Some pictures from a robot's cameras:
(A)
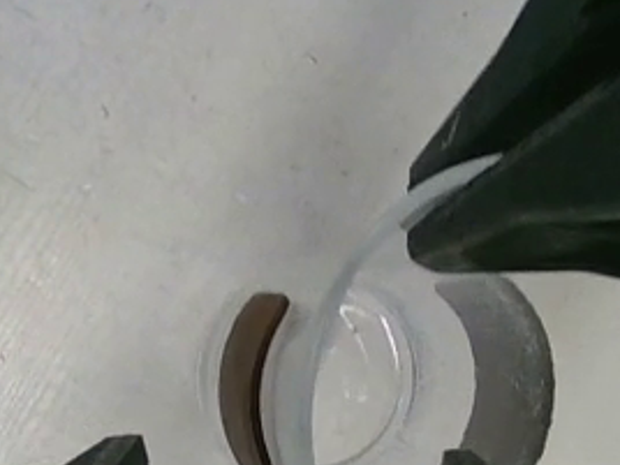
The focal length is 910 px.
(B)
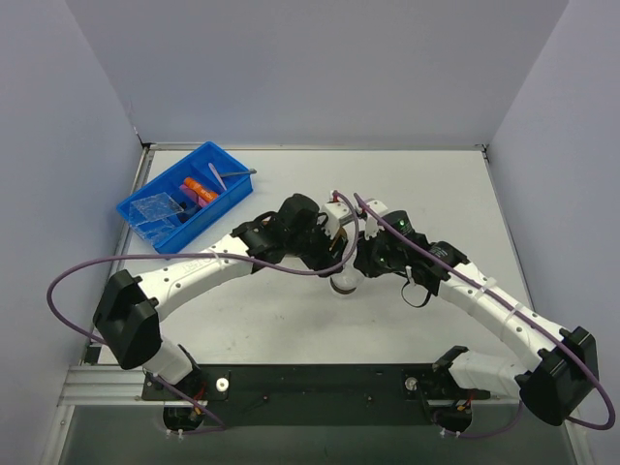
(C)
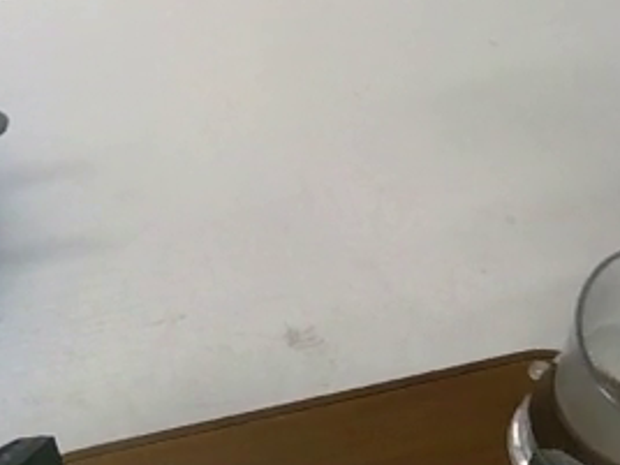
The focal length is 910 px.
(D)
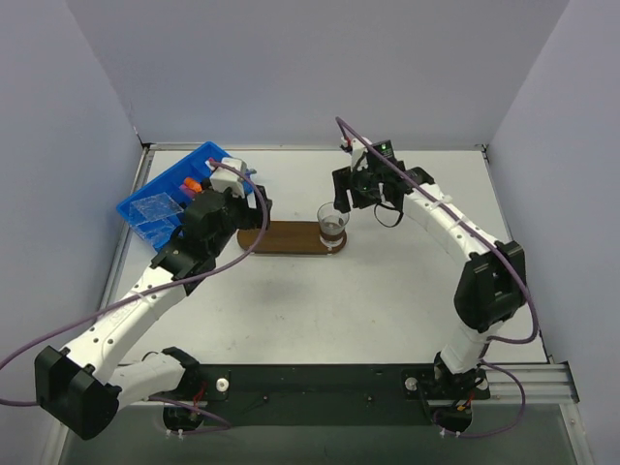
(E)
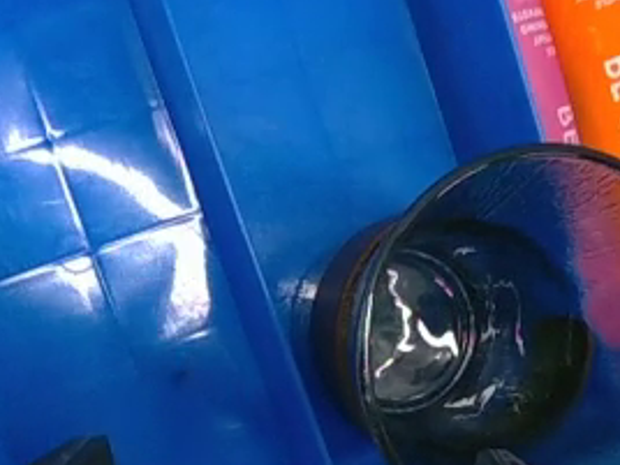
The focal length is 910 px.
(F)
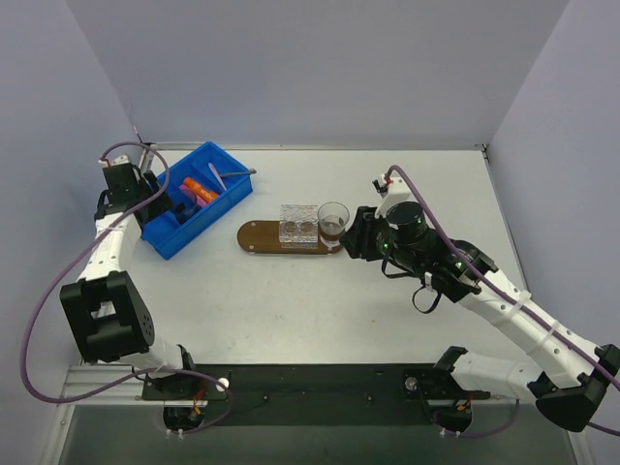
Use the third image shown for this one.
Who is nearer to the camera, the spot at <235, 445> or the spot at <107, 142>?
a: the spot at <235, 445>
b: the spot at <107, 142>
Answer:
a
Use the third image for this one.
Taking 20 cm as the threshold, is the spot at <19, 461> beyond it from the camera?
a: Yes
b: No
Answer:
b
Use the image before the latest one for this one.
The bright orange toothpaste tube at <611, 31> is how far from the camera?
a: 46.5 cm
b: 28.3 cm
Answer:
b
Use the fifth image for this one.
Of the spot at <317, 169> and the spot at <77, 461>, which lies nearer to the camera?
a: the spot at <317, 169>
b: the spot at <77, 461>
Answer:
b
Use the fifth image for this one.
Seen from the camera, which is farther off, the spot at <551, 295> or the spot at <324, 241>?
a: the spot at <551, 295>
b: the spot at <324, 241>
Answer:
b
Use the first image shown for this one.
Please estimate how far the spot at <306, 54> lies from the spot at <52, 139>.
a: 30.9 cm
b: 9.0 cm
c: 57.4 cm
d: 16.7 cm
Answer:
b
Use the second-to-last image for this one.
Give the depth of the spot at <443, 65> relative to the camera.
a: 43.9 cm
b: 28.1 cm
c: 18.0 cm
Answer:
b
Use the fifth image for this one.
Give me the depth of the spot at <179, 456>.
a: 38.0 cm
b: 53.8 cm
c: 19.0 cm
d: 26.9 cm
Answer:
d
